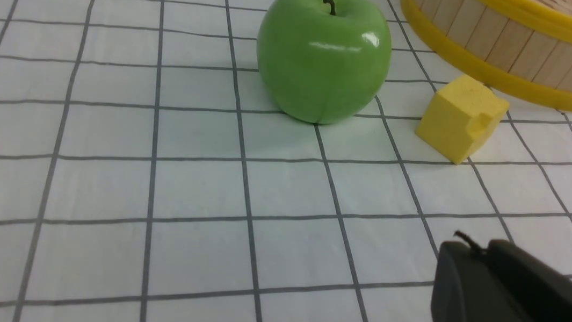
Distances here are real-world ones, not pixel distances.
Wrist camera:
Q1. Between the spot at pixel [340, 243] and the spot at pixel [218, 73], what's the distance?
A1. 14.5 centimetres

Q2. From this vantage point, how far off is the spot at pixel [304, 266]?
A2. 23.7 centimetres

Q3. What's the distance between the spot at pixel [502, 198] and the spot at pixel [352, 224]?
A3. 10.3 centimetres

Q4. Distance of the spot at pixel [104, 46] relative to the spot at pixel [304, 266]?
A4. 19.9 centimetres

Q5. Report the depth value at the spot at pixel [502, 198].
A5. 29.5 centimetres

